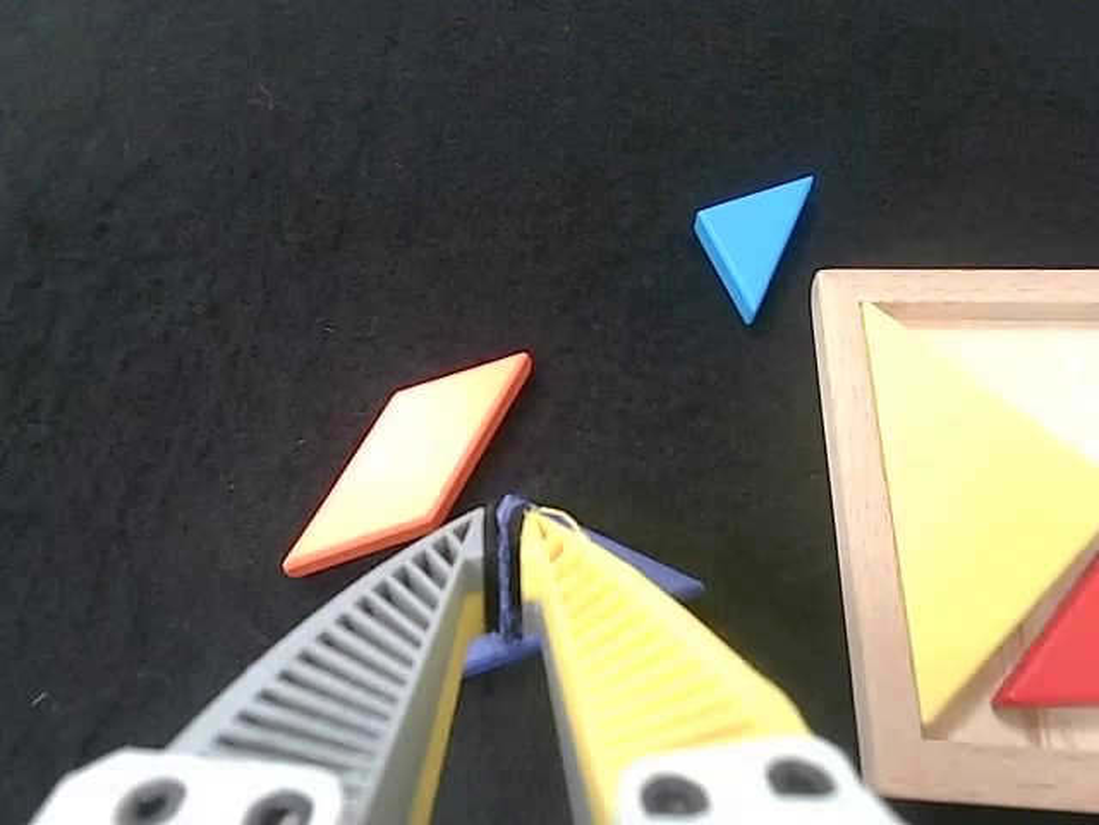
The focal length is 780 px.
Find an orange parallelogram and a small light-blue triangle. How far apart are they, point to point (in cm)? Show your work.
Orange parallelogram: pixel (412, 461), depth ≈ 18.6 cm
Small light-blue triangle: pixel (756, 238), depth ≈ 20.4 cm
Gap across the image ≈ 10.4 cm
Depth gap = 20.4 - 18.6 = 1.8 cm
Distance = √(gap across the image² + depth gap²) = √(10.4² + 1.8²) = 10.6 cm
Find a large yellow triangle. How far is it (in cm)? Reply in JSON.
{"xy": [971, 516], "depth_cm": 16.8}
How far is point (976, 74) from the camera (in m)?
0.23
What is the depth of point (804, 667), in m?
0.16
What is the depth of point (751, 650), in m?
0.17
